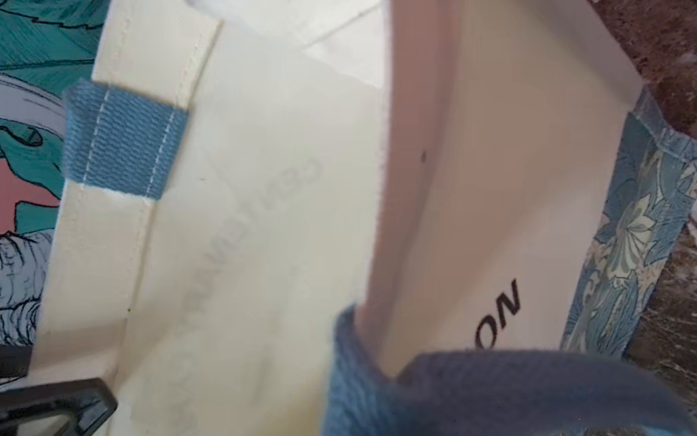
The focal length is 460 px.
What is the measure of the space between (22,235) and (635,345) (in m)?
0.596

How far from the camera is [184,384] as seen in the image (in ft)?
0.741

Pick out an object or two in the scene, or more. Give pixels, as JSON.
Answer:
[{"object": "blue strap handle", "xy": [520, 397]}]

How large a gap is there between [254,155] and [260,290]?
60 mm

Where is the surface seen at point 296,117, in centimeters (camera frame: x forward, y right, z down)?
(17.8, -1.9, -3.6)

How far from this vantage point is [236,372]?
22.2cm

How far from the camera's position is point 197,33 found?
17.9cm

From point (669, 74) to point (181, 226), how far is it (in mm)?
268

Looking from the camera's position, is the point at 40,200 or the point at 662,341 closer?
the point at 662,341

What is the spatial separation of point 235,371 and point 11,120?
1.423 ft

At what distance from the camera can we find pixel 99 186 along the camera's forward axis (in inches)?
7.56

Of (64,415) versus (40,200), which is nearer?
(64,415)

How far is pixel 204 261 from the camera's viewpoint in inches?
8.74

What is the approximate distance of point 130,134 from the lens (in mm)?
188

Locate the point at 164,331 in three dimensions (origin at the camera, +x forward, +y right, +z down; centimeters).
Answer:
(22.8, -8.6, 5.0)

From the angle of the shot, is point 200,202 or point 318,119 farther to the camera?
point 200,202

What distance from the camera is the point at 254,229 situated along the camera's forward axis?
0.703 ft

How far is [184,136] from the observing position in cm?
19.5
